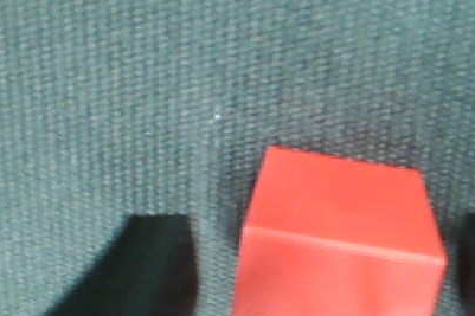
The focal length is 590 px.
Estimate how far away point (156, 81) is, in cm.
10.7
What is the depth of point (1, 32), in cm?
10.5
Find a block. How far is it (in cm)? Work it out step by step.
Location: (339, 277)
Edges: (237, 267), (439, 294)
Apparent size = sqrt((439 - 237)^2 + (294 - 267)^2) = 204 px
Physical size ≈ 3.2 cm
Distance from the camera = focal length * physical size / apparent size = 590 * 3.2 / 204 = 9.3 cm
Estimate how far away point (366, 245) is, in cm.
9.0
